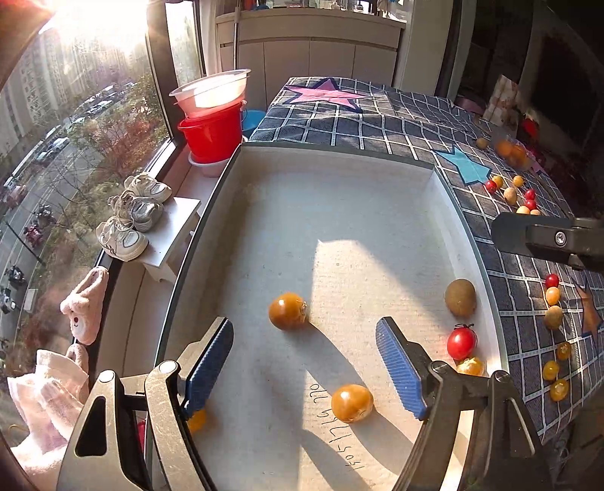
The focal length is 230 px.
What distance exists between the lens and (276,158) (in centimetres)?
21.9

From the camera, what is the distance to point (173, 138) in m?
1.025

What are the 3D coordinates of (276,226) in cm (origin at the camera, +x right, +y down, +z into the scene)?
(-2.3, -2.6, 18.9)

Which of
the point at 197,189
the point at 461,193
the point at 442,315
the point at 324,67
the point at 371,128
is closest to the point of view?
the point at 442,315

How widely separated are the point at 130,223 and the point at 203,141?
1.849ft

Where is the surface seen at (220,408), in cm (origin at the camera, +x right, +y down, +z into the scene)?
(-5.0, 8.9, 11.1)

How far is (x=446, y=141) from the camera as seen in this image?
0.330 m

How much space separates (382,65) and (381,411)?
173.8cm

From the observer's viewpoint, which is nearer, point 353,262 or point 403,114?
point 353,262

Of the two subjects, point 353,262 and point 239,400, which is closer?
point 239,400

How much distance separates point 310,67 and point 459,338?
1.641 metres

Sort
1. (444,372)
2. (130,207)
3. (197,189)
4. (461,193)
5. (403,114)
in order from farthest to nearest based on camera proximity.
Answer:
(197,189), (130,207), (403,114), (461,193), (444,372)

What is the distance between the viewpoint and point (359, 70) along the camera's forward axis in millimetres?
1135

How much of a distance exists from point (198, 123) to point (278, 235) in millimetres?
1002

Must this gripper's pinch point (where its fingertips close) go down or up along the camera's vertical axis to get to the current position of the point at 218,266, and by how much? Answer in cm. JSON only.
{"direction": "up", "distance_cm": 2.8}

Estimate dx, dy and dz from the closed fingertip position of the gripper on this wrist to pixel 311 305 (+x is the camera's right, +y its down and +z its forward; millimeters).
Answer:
(5, -3, 21)

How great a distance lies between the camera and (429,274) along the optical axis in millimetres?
170

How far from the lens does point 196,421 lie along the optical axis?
0.098 metres

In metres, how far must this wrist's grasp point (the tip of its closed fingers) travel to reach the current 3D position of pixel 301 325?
0.015

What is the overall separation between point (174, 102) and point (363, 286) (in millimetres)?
1177

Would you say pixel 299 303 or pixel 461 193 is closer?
pixel 299 303

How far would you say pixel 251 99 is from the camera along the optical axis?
1.323m

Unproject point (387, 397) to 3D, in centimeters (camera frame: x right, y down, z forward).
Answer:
(5.1, 8.5, 11.8)

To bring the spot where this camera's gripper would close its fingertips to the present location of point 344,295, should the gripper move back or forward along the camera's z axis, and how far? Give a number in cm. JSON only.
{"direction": "forward", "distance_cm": 2.6}

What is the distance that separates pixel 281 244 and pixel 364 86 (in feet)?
1.798

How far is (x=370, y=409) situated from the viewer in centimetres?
10.3

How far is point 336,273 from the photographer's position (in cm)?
16.7
